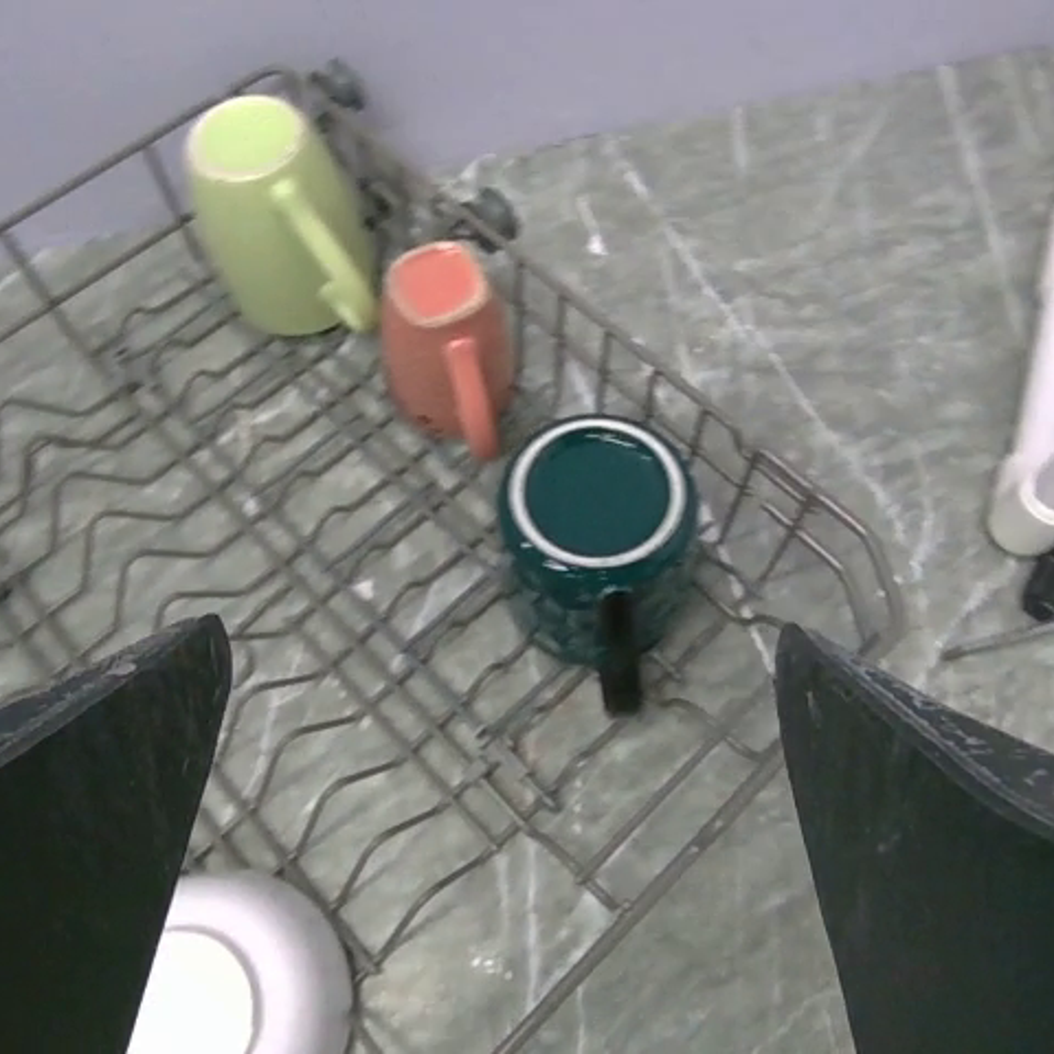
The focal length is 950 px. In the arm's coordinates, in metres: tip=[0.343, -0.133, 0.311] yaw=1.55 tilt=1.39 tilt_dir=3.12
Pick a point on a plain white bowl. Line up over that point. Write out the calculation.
Plain white bowl: pixel (251, 978)
Spot straight below the gripper: (512, 900)
Error right in the picture ≈ -0.093 m
Error up in the picture ≈ -0.036 m
Picture right, in the arm's axes = (cos(yaw), sin(yaw)) = (cos(1.55), sin(1.55)) = (0.021, 1.000)
Picture up, in the arm's axes = (-sin(yaw), cos(yaw)) = (-1.000, 0.021)
Move = error right · picture right + error up · picture up = -0.093 · (0.021, 1.000) + (-0.036) · (-1.000, 0.021) = (0.034, -0.094) m
New position = tip + move = (0.343, -0.133) + (0.034, -0.094) = (0.377, -0.227) m
Length of the move = √(0.034² + (-0.094)²) = 0.100 m
Already lined up (within 0.02 m)? 0.100 ≥ 0.02, so no
